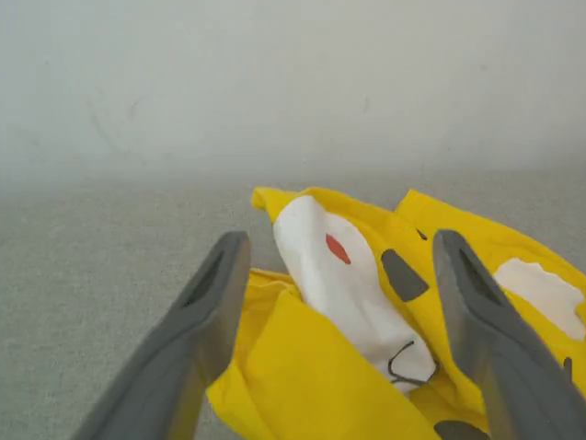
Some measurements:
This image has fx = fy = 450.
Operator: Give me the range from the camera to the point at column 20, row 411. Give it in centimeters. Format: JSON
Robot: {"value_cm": 23.8}
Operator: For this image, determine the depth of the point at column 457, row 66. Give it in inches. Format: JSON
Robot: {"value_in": 16.8}
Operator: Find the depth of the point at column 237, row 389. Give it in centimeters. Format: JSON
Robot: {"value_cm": 21.0}
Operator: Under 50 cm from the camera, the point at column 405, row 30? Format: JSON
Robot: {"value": true}
